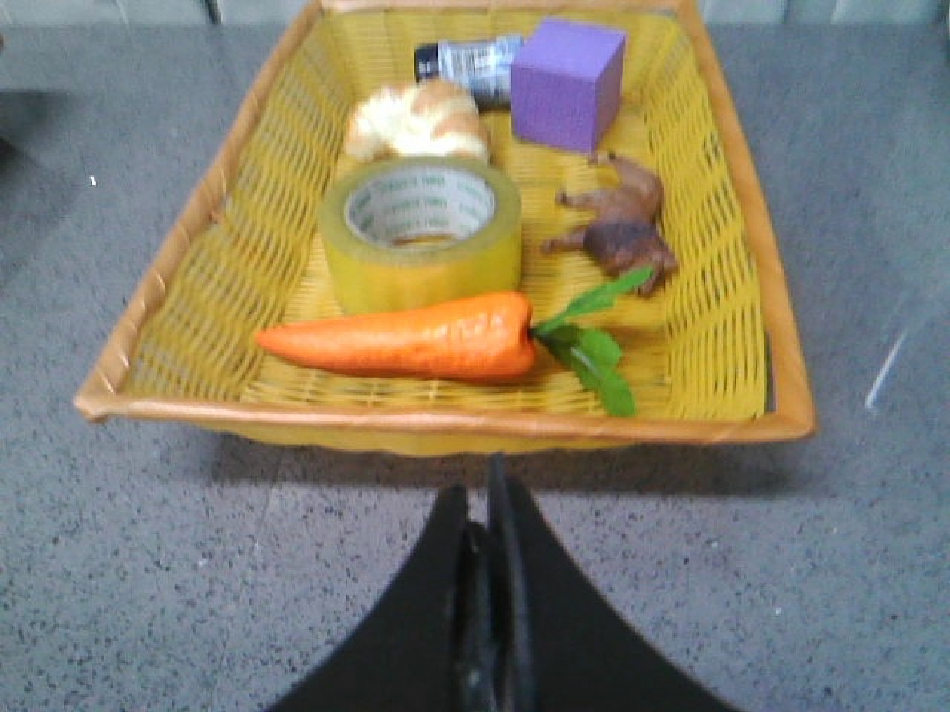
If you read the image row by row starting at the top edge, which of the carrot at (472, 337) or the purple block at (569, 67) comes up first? The purple block.
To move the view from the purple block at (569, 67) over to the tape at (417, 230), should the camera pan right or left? Left.
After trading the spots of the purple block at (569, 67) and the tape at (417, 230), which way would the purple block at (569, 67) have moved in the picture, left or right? Left.
